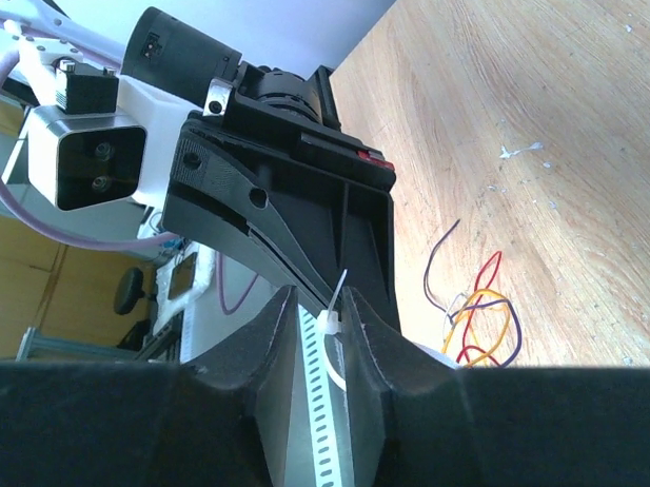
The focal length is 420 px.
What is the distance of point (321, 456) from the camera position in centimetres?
43.8

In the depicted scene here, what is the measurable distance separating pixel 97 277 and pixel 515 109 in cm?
403.4

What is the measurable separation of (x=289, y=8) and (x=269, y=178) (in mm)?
629

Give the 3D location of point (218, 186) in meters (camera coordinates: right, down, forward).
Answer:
(-0.045, -0.024, 0.176)

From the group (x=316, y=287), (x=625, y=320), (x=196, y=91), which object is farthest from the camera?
(x=625, y=320)

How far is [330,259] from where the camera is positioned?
0.171 meters

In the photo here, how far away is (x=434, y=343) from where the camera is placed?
38.0 cm

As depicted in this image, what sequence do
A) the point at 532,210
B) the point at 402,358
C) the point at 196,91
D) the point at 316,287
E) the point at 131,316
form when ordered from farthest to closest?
the point at 131,316 → the point at 532,210 → the point at 196,91 → the point at 316,287 → the point at 402,358

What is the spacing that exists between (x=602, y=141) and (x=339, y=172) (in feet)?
0.820

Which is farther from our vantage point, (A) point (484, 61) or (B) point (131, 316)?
(B) point (131, 316)

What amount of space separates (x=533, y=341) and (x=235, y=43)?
67.5cm

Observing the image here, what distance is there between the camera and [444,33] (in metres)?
0.524

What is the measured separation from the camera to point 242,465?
0.065 meters

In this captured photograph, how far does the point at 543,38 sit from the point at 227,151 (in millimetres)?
374

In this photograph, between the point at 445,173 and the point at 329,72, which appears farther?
the point at 329,72

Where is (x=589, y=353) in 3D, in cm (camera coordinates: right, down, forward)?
(18.2, 7.6, 27.9)

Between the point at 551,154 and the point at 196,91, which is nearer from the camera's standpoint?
the point at 196,91

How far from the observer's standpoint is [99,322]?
362.4 cm

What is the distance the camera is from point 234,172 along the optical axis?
6.71 inches

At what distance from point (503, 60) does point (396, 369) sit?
45.0 centimetres

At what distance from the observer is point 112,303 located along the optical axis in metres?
3.735

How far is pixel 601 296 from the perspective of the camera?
0.284 metres

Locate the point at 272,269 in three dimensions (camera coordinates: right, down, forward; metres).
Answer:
(-0.022, 0.011, 0.177)
